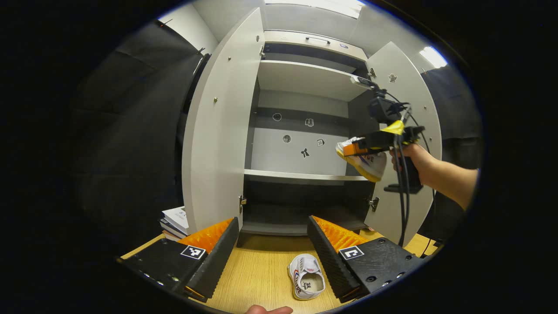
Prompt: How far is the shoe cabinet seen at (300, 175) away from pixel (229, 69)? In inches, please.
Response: 12.6 inches

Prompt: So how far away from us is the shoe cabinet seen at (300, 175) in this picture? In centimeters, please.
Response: 35.7 centimeters

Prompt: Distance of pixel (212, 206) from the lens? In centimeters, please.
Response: 18.7 centimeters

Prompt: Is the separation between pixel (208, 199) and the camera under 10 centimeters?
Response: no

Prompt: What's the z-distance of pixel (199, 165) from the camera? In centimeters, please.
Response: 15.1 centimeters

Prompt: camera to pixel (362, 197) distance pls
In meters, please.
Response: 0.435 meters

